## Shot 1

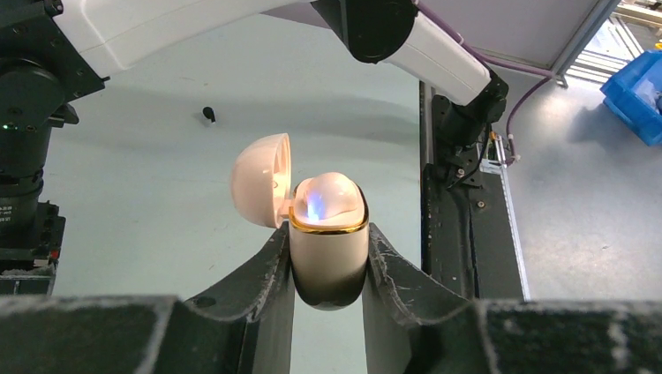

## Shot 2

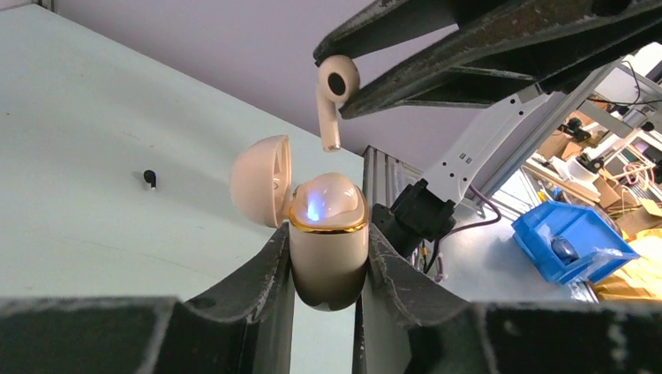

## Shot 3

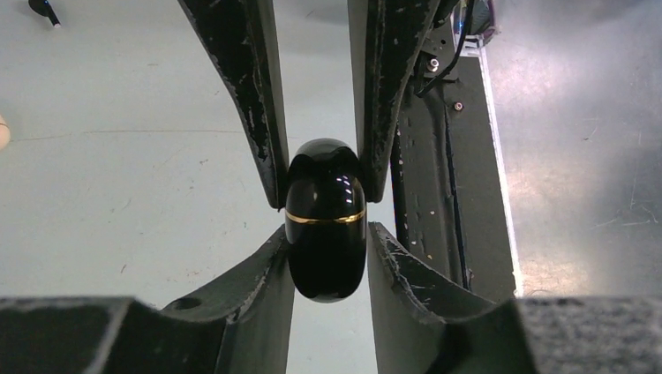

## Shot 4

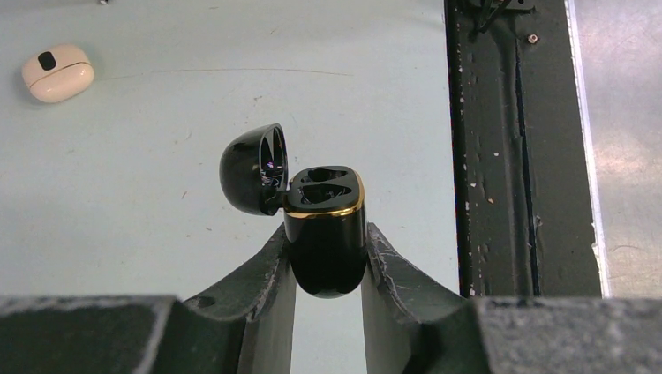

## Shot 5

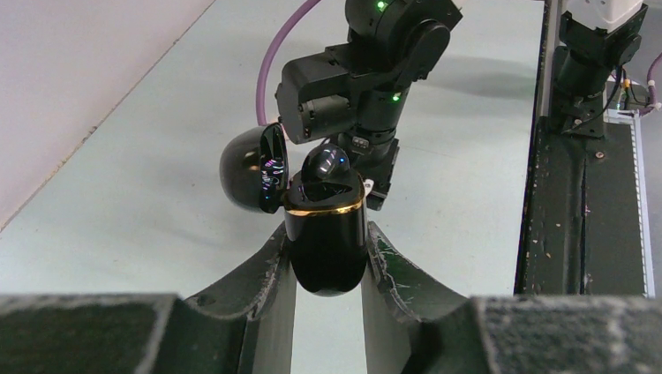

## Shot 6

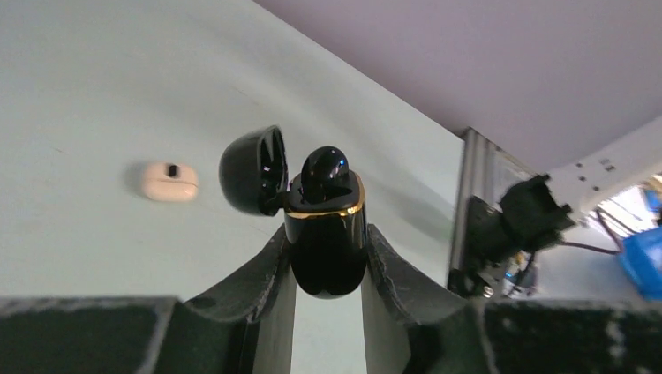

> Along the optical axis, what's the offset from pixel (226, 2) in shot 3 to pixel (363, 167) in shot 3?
1.4 inches
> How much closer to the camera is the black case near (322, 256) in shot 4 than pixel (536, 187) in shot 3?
13.1 inches
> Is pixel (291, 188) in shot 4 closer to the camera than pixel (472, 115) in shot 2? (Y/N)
Y
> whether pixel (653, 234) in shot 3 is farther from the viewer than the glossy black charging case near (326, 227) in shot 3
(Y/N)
Y
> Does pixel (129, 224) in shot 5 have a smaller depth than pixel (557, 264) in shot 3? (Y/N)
N
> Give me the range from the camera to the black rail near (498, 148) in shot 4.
13.9 inches
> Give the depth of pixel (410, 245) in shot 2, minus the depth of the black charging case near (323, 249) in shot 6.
19.3 inches
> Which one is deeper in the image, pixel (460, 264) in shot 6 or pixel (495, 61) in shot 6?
pixel (495, 61) in shot 6
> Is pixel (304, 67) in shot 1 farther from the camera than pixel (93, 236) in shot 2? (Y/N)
Y
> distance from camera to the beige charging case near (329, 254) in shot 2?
3.9 inches
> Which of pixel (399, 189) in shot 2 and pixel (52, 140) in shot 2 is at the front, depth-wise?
pixel (52, 140) in shot 2
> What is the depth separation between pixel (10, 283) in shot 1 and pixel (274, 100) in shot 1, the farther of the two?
12.1 inches
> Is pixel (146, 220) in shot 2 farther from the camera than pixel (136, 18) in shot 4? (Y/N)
Y
